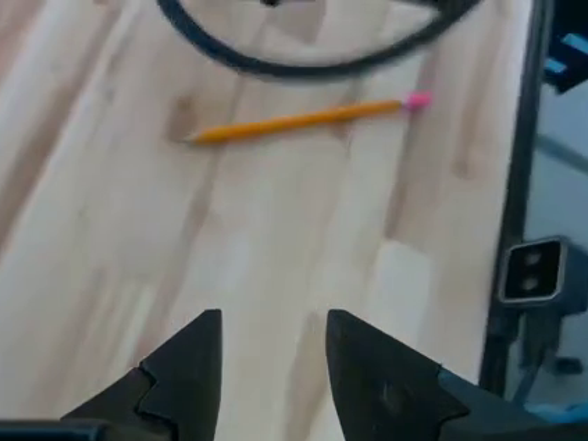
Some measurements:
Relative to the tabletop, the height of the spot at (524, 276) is three centimetres.
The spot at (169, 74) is zero centimetres above the tabletop.
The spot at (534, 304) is four centimetres above the tabletop.
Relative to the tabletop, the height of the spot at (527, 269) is three centimetres.
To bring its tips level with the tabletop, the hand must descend seventeen centimetres.
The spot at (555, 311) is four centimetres above the tabletop.
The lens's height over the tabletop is twenty-seven centimetres.
